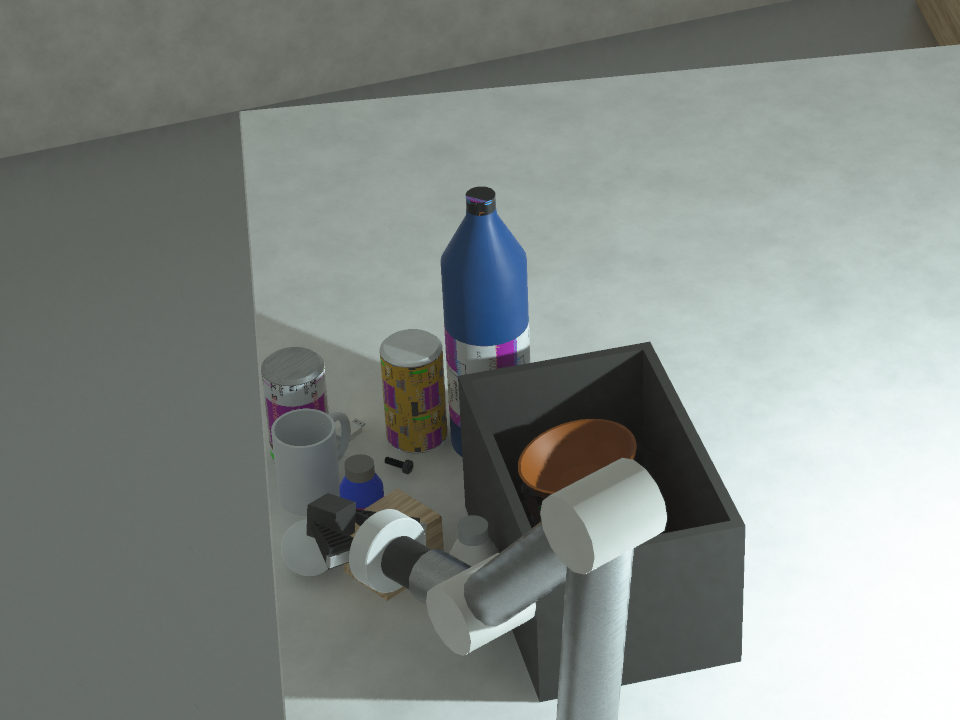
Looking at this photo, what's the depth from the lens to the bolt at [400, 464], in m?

About 2.65 meters.

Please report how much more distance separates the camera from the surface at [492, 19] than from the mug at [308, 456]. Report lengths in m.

About 2.47 meters.

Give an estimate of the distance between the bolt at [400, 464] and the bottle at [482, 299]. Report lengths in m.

About 0.22 meters.

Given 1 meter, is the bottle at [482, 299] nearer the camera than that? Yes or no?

No.

